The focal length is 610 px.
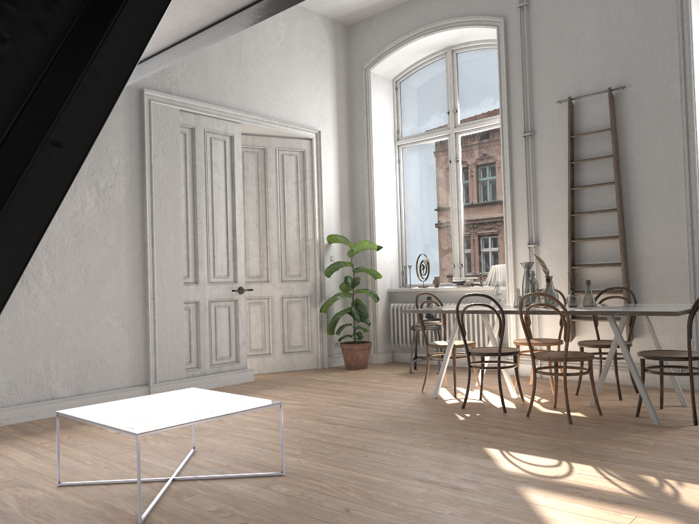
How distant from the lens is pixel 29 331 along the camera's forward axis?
4908mm

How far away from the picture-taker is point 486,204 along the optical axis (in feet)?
23.7

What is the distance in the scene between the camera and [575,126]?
5.99 meters

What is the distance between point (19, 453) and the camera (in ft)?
12.7

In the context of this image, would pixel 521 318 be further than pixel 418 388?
No

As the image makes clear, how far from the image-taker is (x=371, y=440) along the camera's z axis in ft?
12.9

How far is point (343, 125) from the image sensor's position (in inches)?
310

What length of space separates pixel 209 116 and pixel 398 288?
10.7 ft

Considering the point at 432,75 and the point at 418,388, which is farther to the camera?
the point at 432,75

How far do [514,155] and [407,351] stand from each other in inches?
109

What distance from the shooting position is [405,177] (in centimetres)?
800

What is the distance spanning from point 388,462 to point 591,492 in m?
1.09

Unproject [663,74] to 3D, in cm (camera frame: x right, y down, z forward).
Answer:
(283, -174, 546)

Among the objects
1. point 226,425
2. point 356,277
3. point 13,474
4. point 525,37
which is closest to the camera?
point 13,474

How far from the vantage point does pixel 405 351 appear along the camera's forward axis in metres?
7.71

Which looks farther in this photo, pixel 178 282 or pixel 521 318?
pixel 178 282

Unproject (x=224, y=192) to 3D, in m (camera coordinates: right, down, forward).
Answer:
(-1.33, -0.80, 6.47)

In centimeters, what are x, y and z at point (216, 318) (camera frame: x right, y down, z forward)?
(-138, 54, 631)

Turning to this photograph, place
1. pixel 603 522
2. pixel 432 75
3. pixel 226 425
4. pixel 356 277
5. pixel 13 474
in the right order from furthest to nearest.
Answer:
pixel 432 75 > pixel 356 277 > pixel 226 425 > pixel 13 474 > pixel 603 522

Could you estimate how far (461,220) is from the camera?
7.42 metres

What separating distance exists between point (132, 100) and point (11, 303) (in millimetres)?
2141

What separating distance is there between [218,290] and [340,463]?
3.29 m

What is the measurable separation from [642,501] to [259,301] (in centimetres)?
502
